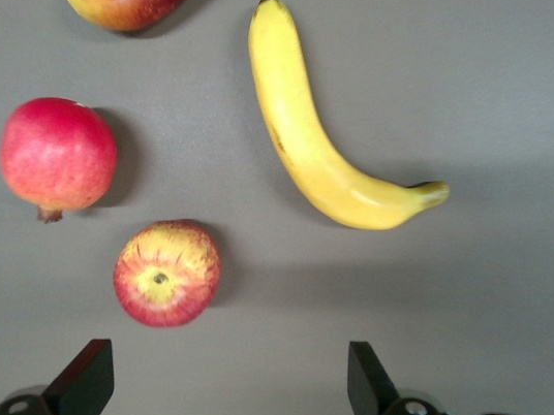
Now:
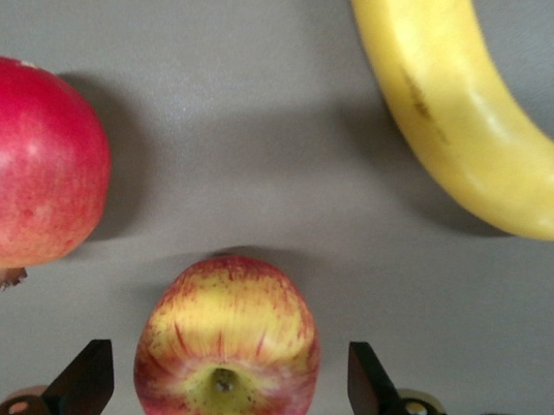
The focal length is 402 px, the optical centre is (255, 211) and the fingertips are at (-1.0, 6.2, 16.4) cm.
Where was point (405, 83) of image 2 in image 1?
[273, 131]
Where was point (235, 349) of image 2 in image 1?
[165, 259]
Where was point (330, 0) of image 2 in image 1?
[249, 81]
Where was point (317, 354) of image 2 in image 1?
[214, 273]
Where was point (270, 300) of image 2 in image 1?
[189, 239]
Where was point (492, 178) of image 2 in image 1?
[317, 186]
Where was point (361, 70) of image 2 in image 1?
[265, 122]
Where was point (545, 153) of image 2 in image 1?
[346, 176]
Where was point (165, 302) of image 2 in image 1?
[135, 236]
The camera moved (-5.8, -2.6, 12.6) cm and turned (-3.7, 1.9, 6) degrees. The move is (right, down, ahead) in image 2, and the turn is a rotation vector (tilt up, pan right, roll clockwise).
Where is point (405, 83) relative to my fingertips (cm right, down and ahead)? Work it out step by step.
Same point in image 1: (273, 131)
Lens distortion: small
With the camera's turn undone = (273, 131) rotated by (3.7, -1.9, -6) degrees = (250, 103)
Disparity in x = 250 - 405 = -155 px
Pixels from centre = 250 - 255 = -5 px
Depth = (focal length · move right - pixels from centre · move ahead) / disparity = (402 · (-5.8) - (-5) · 12.6) / (-155) = (-2331.6 - (-63)) / (-155) = -2268.6 / (-155) = 14.6 cm
Right of the camera = (x - centre x) · depth / focal length = (405 - 255) · 14.6 / 402 = 5.4 cm
Down from the camera = (y - centre y) · depth / focal length = (83 - 211) · 14.6 / 402 = -4.6 cm
Offset = (right, down, depth) - fingertips = (5.4, -4.6, 14.6) - (-1.0, 6.2, 16.4) = (6.4, -10.8, -1.8) cm
Would the fingertips close on that exact spot? no
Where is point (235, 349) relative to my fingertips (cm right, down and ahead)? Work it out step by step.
Same point in image 1: (165, 259)
Lens distortion: small
With the camera's turn undone = (165, 259) rotated by (3.7, -1.9, -6) degrees = (156, 243)
Disparity in y = 243 - 349 = -106 px
Pixels from centre = 243 - 211 = 32 px
Depth = (focal length · move down - pixels from centre · move ahead) / disparity = (402 · (-2.6) - 32 · 12.6) / (-106) = (-1045.2 - 403.2) / (-106) = -1448.4 / (-106) = 13.7 cm
Right of the camera = (x - centre x) · depth / focal length = (235 - 255) · 13.7 / 402 = -0.7 cm
Down from the camera = (y - centre y) · depth / focal length = (349 - 211) · 13.7 / 402 = 4.7 cm
Offset = (right, down, depth) - fingertips = (-0.7, 4.7, 13.7) - (-1.0, 6.2, 16.4) = (0.3, -1.5, -2.7) cm
Would the fingertips close on that exact spot? maybe
